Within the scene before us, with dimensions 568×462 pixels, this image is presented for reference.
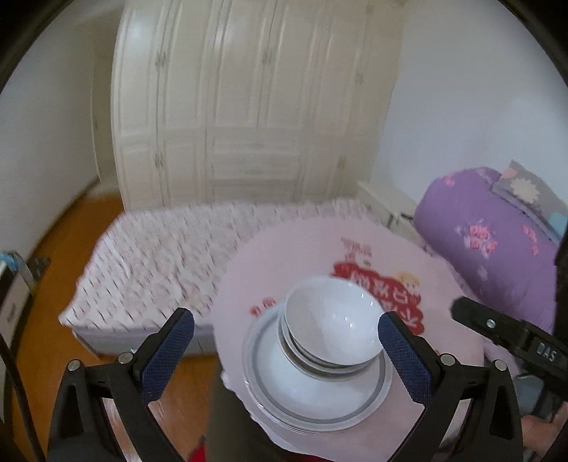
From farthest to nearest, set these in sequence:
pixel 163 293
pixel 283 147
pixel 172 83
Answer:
pixel 283 147 > pixel 172 83 > pixel 163 293

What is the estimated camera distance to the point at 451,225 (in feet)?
1.970

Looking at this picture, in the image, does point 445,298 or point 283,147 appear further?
point 283,147

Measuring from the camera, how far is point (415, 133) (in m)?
1.521

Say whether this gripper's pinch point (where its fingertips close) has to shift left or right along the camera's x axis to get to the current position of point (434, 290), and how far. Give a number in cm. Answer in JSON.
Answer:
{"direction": "right", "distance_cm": 41.3}

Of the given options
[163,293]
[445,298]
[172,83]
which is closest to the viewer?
[445,298]

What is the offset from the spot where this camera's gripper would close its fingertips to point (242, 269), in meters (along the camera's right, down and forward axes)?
(-0.082, 0.022, 0.360)

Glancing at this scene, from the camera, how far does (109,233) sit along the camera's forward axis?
1.130 meters

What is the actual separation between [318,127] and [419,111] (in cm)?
92.1

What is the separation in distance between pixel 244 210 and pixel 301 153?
77.3cm

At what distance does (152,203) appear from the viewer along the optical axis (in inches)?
72.59

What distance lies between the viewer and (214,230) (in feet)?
4.233

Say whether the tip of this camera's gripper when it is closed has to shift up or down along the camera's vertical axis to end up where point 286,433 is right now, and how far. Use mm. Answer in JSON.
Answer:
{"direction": "down", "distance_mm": 227}

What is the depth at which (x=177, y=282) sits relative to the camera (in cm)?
94.6

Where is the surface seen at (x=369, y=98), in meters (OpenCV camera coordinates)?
(0.784, -1.272, 1.572)

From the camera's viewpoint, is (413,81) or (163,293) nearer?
(163,293)

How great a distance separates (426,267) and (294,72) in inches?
64.08

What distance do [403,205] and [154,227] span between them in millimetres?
1869

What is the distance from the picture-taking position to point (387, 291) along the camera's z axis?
0.481 m

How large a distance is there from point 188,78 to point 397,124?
1838 millimetres

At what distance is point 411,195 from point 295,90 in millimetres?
1324

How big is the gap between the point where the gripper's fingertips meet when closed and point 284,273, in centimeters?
36.8

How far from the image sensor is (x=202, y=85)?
4.310 ft

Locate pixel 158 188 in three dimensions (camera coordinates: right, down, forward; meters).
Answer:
(-1.083, -0.498, 1.770)

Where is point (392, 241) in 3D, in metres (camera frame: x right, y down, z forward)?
(0.354, -0.010, 0.654)

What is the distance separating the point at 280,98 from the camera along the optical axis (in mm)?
1498
